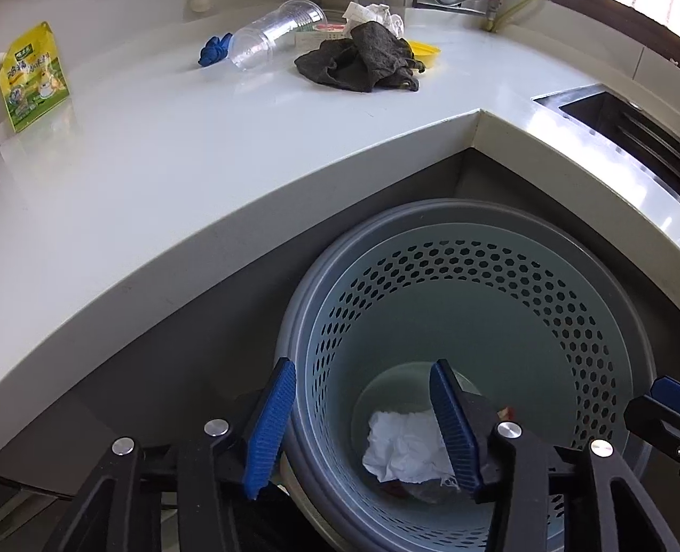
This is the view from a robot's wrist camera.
white counter visible = True
measured depth of the grey perforated waste basket @ (598,337) (cm) = 21
distance from camera to the dark cloth (cm) = 23
blue scrap in view = True
the surface at (484,265) vs the surface at (343,84) farther = surface at (484,265)
